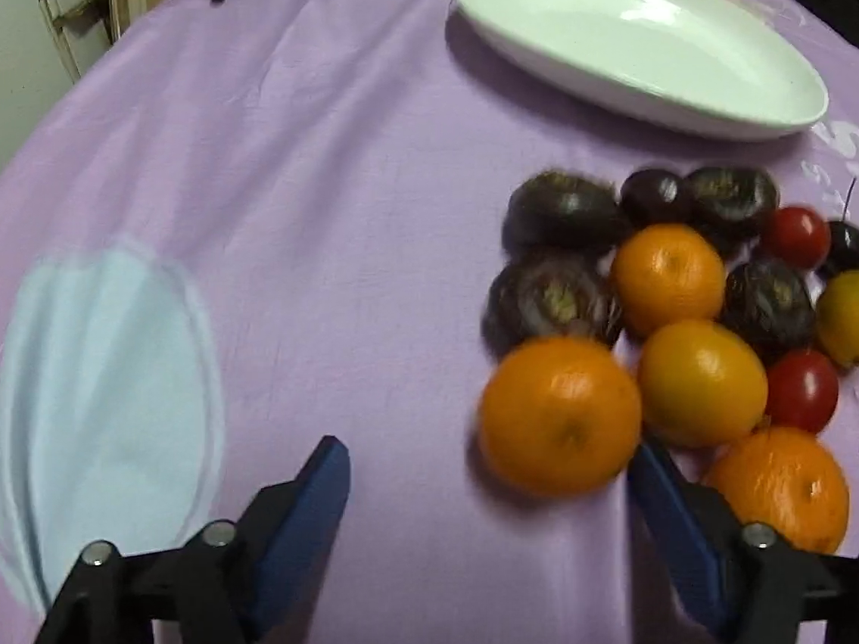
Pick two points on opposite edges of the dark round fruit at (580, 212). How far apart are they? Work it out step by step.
Physical size ≈ 4.0 cm
Edge pixels: (507, 209), (624, 215)
Size in the image = √((624 − 507)² + (215 − 209)²) = 117 px
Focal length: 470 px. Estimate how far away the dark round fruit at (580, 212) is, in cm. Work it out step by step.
Depth = focal length × physical size / size in the image = 470 × 4.0 / 117 = 16.1 cm
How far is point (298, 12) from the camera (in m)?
0.278
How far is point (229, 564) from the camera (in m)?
0.063
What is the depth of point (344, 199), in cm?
16.9
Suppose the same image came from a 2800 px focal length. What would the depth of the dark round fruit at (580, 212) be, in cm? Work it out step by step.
Depth = focal length × physical size / size in the image = 2800 × 4.0 / 117 = 95.7 cm
